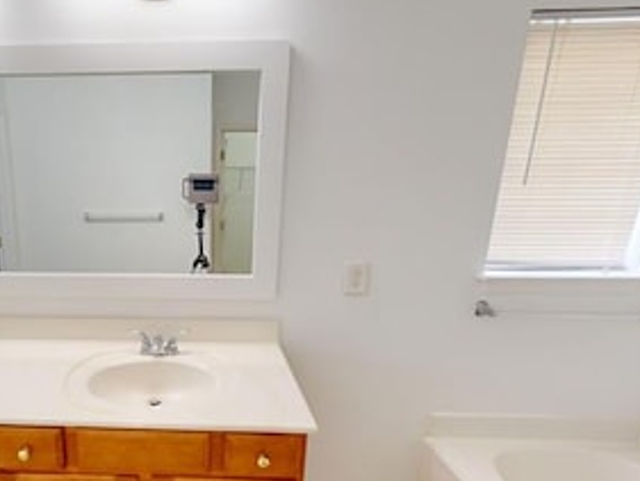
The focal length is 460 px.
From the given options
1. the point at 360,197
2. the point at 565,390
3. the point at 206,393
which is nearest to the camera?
the point at 206,393

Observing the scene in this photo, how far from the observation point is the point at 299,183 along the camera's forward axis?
5.55ft

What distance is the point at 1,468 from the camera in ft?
3.32

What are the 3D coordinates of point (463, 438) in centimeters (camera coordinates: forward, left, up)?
(201, -50, -79)

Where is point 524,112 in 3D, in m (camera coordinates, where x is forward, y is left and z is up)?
(1.92, -0.63, 0.43)

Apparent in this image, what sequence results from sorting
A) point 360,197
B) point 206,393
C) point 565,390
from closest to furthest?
point 206,393 < point 360,197 < point 565,390

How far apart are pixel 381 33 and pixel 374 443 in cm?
153

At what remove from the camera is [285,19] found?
1595mm

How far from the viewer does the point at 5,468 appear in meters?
1.01

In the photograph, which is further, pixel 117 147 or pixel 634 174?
pixel 634 174

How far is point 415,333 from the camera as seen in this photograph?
191 cm

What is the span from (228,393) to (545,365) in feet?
4.25

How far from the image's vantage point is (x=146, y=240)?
158 centimetres

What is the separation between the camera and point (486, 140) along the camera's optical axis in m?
1.84

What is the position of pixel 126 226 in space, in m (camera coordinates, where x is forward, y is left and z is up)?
(1.55, 0.72, 0.05)

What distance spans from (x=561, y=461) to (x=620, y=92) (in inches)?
53.2

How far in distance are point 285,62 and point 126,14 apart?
556 mm

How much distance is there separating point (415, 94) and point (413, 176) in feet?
0.89

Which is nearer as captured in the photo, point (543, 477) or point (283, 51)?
point (283, 51)

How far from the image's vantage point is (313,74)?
1.65m

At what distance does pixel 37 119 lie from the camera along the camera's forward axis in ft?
4.68

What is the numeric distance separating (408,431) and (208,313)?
0.95m
